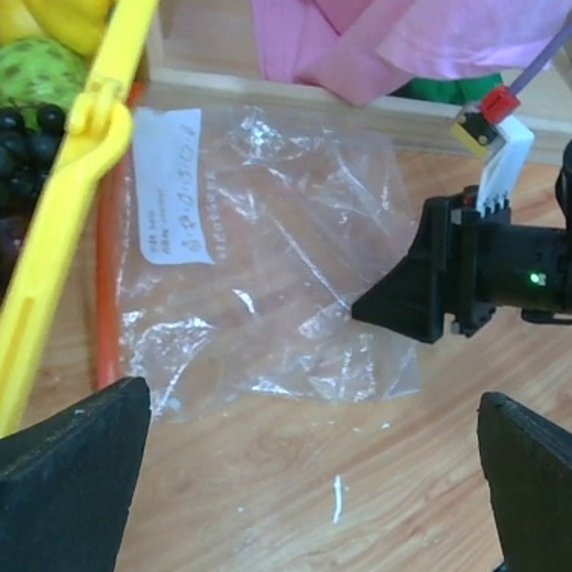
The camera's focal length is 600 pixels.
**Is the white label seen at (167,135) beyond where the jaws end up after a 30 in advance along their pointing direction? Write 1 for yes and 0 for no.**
0

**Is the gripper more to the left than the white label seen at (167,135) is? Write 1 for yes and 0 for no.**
0

